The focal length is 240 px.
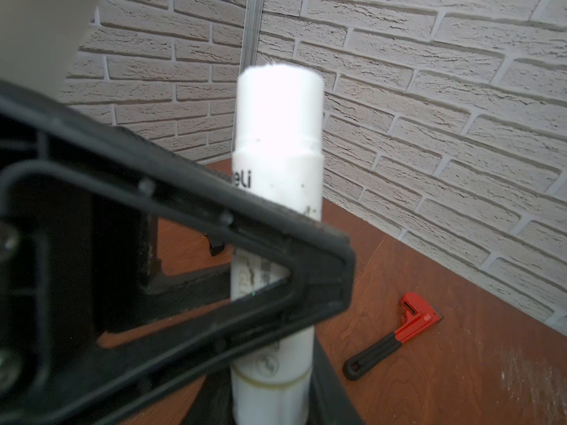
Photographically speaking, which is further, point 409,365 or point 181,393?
point 409,365

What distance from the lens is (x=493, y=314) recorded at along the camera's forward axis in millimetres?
498

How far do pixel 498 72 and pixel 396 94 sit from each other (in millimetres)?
171

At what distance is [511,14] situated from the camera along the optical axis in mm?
429

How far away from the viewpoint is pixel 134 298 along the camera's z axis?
0.079 meters

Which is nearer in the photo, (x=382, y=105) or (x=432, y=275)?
(x=432, y=275)

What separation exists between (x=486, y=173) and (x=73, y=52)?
2.173 feet

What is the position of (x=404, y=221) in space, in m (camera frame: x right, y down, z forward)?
(0.312, 0.022, 0.641)

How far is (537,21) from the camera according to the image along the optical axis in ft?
1.366

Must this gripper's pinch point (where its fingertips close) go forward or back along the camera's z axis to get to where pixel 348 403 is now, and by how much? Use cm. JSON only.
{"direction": "back", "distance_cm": 3.2}

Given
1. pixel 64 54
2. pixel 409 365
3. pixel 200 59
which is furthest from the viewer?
pixel 200 59

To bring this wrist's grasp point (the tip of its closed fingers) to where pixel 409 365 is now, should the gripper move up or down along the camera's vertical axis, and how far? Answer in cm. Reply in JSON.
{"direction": "down", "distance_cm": 16.2}

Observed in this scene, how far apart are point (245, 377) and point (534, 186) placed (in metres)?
0.653

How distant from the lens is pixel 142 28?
488 millimetres

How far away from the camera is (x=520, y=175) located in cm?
49.2

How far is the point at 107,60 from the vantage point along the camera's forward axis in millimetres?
466

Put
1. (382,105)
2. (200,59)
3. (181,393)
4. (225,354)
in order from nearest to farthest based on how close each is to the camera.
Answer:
(225,354), (181,393), (382,105), (200,59)

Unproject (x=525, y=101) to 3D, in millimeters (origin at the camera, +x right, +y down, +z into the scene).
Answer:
(436, -188, 455)

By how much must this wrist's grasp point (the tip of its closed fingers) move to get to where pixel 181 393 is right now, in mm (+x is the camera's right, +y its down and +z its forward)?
(-110, 145, 174)

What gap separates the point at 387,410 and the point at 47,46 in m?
0.423

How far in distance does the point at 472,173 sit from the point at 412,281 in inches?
9.97

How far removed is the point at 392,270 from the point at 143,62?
0.705 metres

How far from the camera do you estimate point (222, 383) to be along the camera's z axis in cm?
7.0

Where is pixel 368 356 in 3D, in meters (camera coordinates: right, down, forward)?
(0.118, 0.188, 0.346)

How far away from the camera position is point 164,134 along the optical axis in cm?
64.9

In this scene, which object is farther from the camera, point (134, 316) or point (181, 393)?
point (181, 393)

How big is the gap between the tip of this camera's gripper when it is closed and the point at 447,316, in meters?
0.497
